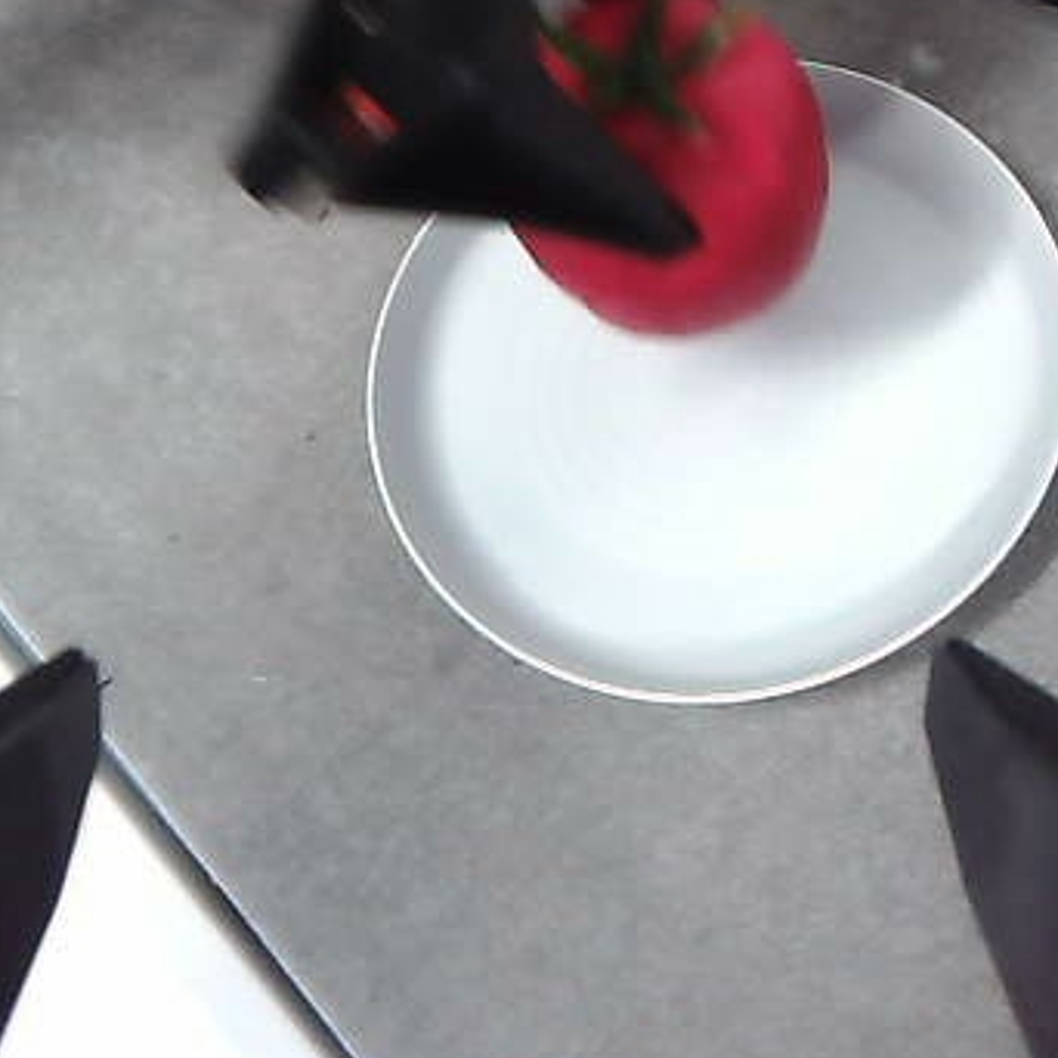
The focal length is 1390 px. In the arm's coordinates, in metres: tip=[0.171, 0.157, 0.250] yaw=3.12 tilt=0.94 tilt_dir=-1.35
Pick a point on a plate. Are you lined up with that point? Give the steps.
Plate: at (799, 484)
Where the gripper would land if it went straight down: (831, 980)
Error right in the picture ≈ 0.007 m (measured parallel to the ground, though from here the point appears left of the landing spot)
Error up in the picture ≈ 0.115 m
Picture right, in the arm's axes = (cos(yaw), sin(yaw)) = (cos(3.12), sin(3.12)) = (-1.000, 0.022)
Picture up, in the arm's axes = (-sin(yaw), cos(yaw)) = (-0.022, -1.000)
Move = error right × picture right + error up × picture up = 0.007 × (-1.000, 0.022) + 0.115 × (-0.022, -1.000) = (-0.010, -0.115) m
New position = tip + move = (0.171, 0.157) + (-0.010, -0.115) = (0.161, 0.042) m
Length of the move = √((-0.010)² + (-0.115)²) = 0.115 m
Lined up (within 0.02 m)? 0.115 ≥ 0.02, so no
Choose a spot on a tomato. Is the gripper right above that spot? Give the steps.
Tomato: at (713, 171)
Where the gripper would land if it went straight down: (831, 980)
Error right in the picture ≈ 0.003 m
Error up in the picture ≈ 0.150 m
Picture right, in the arm's axes = (cos(yaw), sin(yaw)) = (cos(3.12), sin(3.12)) = (-1.000, 0.022)
Picture up, in the arm's axes = (-sin(yaw), cos(yaw)) = (-0.022, -1.000)
Move = error right × picture right + error up × picture up = 0.003 × (-1.000, 0.022) + 0.150 × (-0.022, -1.000) = (-0.006, -0.150) m
New position = tip + move = (0.171, 0.157) + (-0.006, -0.150) = (0.165, 0.007) m
Length of the move = √((-0.006)² + (-0.150)²) = 0.150 m
Lined up (within 0.02 m)? 0.150 ≥ 0.02, so no
